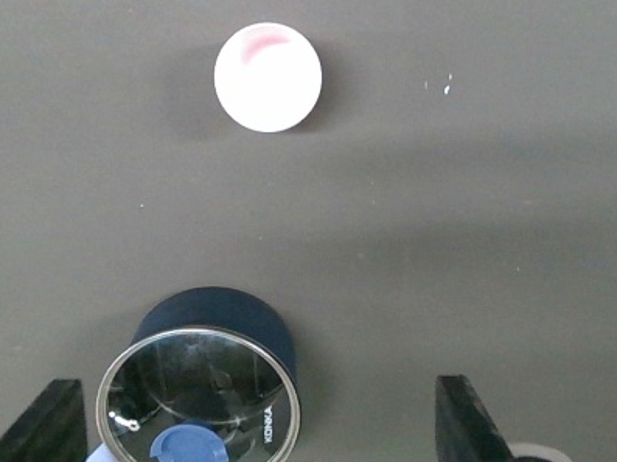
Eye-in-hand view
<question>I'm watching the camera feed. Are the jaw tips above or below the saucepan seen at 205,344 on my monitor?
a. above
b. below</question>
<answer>b</answer>
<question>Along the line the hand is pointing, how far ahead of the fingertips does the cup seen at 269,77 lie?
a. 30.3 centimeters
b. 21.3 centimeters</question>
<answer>a</answer>
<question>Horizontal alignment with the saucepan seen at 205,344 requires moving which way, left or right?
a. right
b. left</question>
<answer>b</answer>
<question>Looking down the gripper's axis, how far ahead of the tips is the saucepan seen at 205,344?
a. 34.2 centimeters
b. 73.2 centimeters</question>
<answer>a</answer>
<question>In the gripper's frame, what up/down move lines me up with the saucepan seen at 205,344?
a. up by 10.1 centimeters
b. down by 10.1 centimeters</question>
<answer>b</answer>
